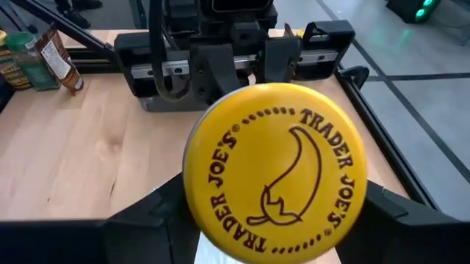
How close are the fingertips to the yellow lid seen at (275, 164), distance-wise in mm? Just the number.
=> 44
